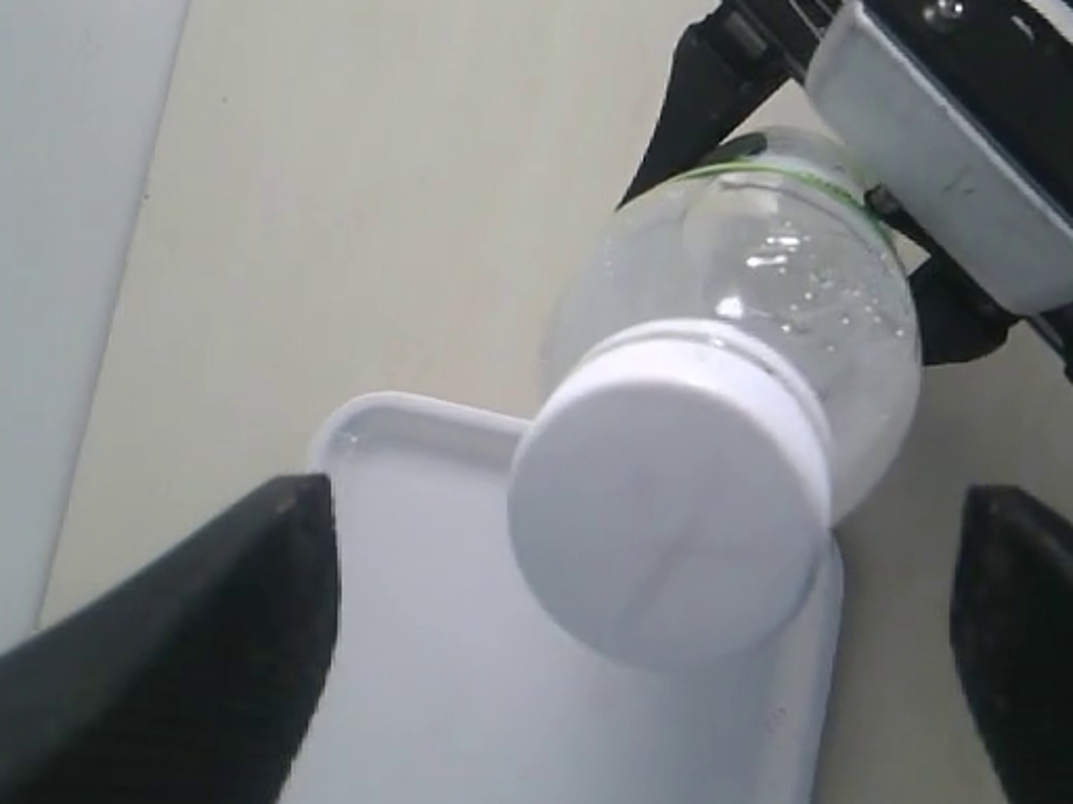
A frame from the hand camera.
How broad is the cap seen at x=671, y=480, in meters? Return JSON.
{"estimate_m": 0.039}
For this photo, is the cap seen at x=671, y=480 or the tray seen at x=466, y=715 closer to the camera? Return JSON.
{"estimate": "cap"}
